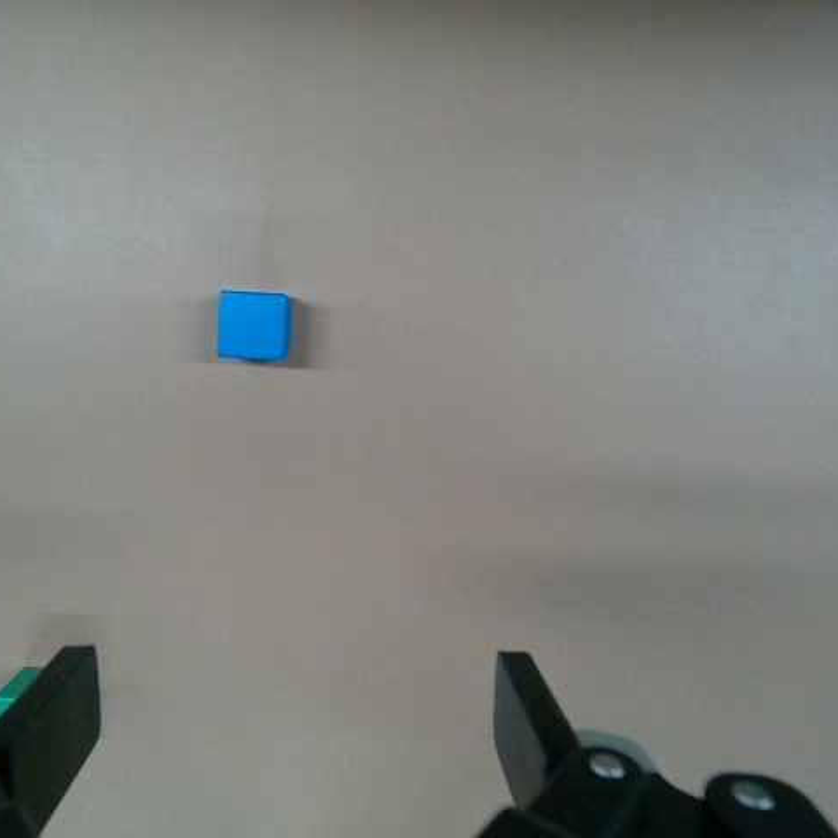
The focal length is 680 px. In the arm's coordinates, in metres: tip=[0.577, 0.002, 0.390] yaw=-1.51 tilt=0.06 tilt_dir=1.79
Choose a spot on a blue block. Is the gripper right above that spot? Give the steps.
Blue block: pixel (252, 332)
Going straight down, the gripper lands at: (358, 434)
Offset right in the picture ≈ -0.075 m
Offset up in the picture ≈ 0.084 m
Picture right, in the arm's axes = (cos(yaw), sin(yaw)) = (cos(-1.51), sin(-1.51)) = (0.061, -0.998)
Picture up, in the arm's axes = (-sin(yaw), cos(yaw)) = (0.998, 0.061)
Move = offset right × picture right + offset up × picture up = -0.075 × (0.061, -0.998) + 0.084 × (0.998, 0.061) = (0.079, 0.080) m
Target = tip + move = (0.577, 0.002) + (0.079, 0.080) = (0.656, 0.082) m
Length of the move = √(0.079² + 0.080²) = 0.112 m
Lined up (within 0.02 m)? 0.112 ≥ 0.02, so no
